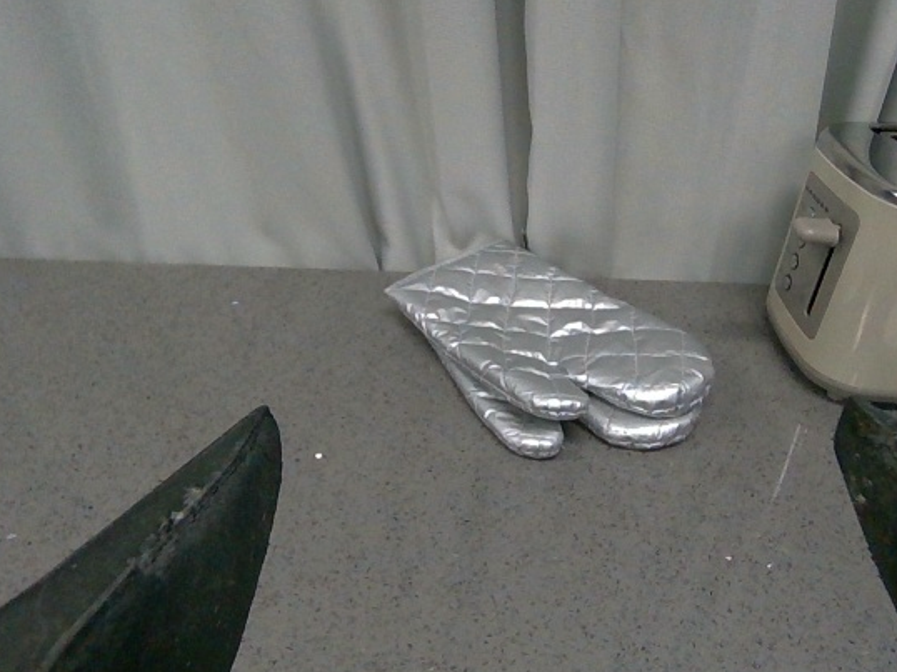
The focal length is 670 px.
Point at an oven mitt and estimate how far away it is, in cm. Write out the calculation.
Location: (531, 332)
Edges: (406, 278), (690, 425)
Apparent size = √((690 - 406)² + (425 - 278)²) = 320 px
True size ≈ 27.8 cm
Depth = focal length × true size / apparent size = 670 × 27.8 / 320 = 58.2 cm
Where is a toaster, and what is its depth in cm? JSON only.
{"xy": [894, 299], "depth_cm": 47.0}
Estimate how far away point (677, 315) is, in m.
0.640
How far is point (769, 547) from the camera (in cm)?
41.9
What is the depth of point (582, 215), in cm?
64.7
